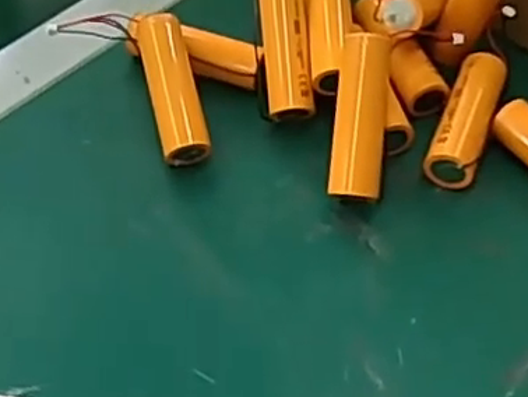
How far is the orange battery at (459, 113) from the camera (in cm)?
40.4
